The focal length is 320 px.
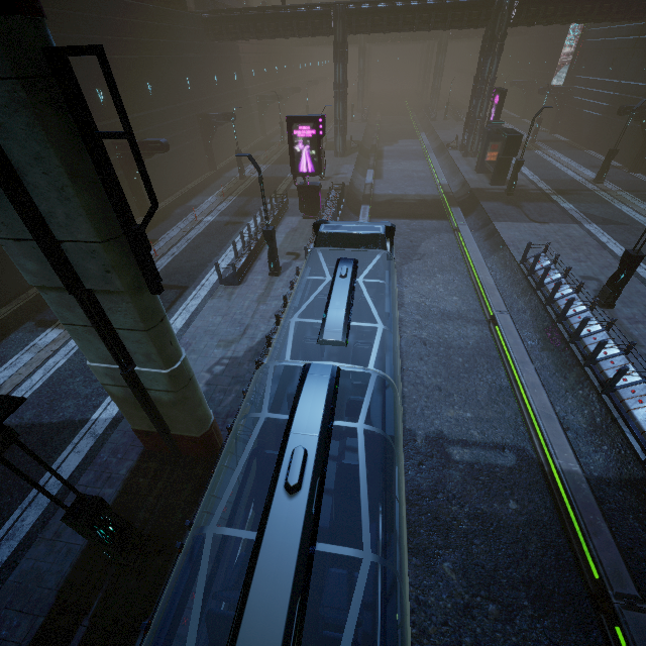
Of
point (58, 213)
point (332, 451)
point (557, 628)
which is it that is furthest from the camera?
point (557, 628)

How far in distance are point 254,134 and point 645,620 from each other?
172ft

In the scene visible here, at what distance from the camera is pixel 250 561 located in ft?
9.87

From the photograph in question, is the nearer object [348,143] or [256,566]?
[256,566]

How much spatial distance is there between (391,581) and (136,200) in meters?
26.6

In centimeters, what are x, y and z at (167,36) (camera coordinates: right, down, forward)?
(-1217, -2233, 2520)

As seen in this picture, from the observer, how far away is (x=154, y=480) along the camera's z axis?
8711 millimetres

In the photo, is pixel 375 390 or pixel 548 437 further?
pixel 548 437

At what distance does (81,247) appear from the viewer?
5.06 m

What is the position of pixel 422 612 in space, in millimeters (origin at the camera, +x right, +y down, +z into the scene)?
(2252, 6550, 7316)

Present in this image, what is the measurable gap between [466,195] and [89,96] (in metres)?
26.8

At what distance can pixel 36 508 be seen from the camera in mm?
8273

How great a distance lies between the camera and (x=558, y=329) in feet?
42.4

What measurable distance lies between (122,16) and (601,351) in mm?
32375

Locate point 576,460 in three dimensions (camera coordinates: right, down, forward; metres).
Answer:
(7.17, 3.89, 9.12)

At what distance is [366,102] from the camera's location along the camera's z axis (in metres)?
75.1

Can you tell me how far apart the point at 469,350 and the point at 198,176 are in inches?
1174

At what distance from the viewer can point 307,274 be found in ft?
29.6

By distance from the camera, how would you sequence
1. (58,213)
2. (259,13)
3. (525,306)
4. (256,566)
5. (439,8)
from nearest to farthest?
1. (256,566)
2. (58,213)
3. (525,306)
4. (439,8)
5. (259,13)

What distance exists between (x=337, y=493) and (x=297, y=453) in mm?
1715

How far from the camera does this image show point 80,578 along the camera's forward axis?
7.10 meters

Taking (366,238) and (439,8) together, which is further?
(439,8)

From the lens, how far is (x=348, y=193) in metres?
27.1
